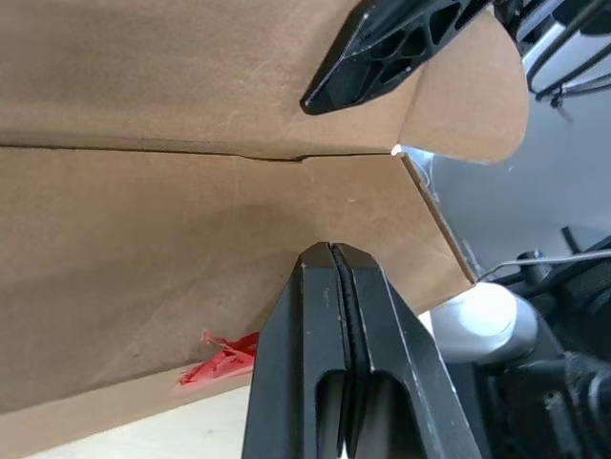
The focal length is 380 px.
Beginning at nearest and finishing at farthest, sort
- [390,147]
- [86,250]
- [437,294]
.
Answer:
[86,250]
[437,294]
[390,147]

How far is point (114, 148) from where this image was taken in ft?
0.312

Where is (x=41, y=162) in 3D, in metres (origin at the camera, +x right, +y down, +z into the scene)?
(-0.060, -0.016, 0.085)

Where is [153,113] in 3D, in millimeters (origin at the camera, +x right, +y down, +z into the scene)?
(-37, -29, 92)

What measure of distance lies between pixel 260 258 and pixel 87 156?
0.159ft

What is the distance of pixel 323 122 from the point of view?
0.403 ft

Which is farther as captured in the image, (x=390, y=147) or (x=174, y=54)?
(x=390, y=147)

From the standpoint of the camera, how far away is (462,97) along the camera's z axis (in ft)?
0.465

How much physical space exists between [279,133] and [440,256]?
0.067m

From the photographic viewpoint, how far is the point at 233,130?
107 mm

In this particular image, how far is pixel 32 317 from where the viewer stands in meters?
0.072

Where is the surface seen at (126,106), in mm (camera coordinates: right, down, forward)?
(-42, -29, 88)

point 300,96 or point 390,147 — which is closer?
point 300,96

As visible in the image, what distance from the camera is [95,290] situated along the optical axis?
7.9 centimetres

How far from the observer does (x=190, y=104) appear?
95mm

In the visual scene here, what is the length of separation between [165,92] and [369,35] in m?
0.054

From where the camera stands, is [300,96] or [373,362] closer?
[373,362]

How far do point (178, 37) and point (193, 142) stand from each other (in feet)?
0.095

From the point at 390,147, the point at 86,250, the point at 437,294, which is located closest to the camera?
the point at 86,250

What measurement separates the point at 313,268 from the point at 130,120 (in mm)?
58

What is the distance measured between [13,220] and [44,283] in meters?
0.015

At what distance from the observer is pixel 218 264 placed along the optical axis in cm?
9.4

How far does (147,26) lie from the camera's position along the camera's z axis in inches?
2.99
